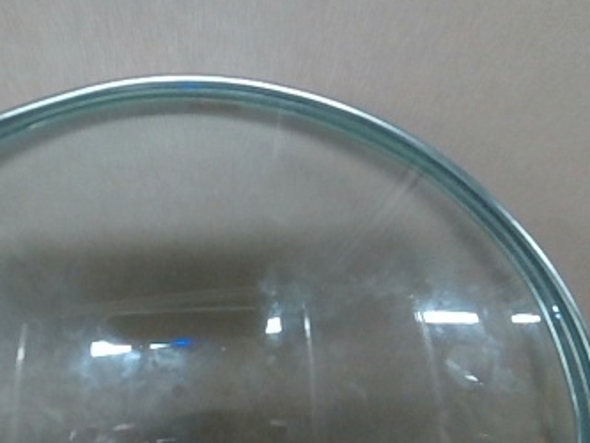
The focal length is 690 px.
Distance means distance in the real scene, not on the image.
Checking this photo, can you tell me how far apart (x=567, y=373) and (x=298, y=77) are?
11.1 centimetres

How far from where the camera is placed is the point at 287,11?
190 mm

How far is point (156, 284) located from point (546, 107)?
11.9 centimetres

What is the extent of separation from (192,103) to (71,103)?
3.2 centimetres

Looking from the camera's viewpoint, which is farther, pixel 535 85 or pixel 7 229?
pixel 535 85

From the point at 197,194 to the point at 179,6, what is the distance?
49 millimetres

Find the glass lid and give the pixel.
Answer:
[179, 229]

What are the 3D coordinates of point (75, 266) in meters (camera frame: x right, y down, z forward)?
(-0.062, 0.012, 0.187)

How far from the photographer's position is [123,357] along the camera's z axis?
19.0cm

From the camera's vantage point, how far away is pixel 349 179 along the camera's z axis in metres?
0.19

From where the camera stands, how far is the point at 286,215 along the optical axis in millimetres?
193

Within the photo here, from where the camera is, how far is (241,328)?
195 mm

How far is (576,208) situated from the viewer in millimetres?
208

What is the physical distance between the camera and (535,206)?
0.676ft

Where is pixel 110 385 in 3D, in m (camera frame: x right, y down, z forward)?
(-0.053, 0.047, 0.190)

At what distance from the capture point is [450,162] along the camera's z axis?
191 mm
